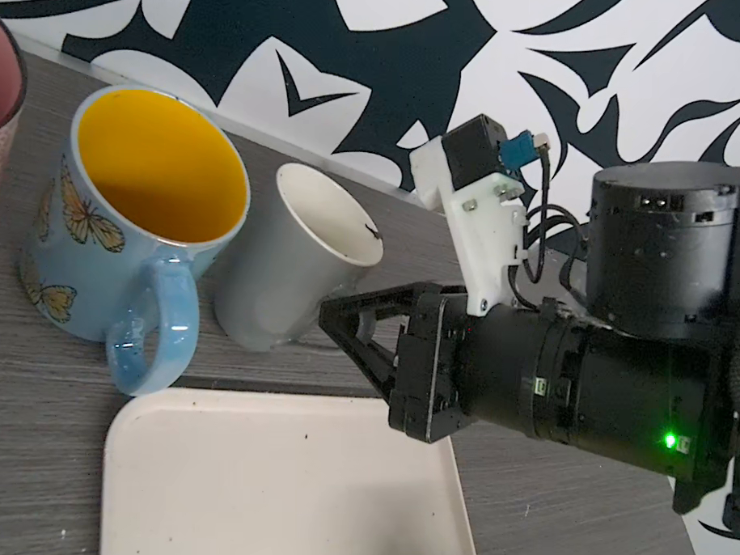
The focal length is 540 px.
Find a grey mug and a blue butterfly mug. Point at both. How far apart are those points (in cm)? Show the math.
Grey mug: pixel (305, 248), depth ≈ 30.6 cm
Blue butterfly mug: pixel (159, 164), depth ≈ 29.2 cm
Gap in the image plane ≈ 8.7 cm
Depth gap = 30.6 - 29.2 = 1.4 cm
Total distance = √(gap in the image plane² + depth gap²) = √(8.7² + 1.4²) = 8.8 cm
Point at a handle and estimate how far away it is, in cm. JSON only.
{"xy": [143, 376], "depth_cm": 26.7}
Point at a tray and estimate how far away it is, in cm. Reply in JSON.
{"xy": [278, 497], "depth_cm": 34.9}
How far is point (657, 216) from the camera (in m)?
0.181
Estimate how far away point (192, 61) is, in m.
0.435
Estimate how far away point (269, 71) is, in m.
0.460
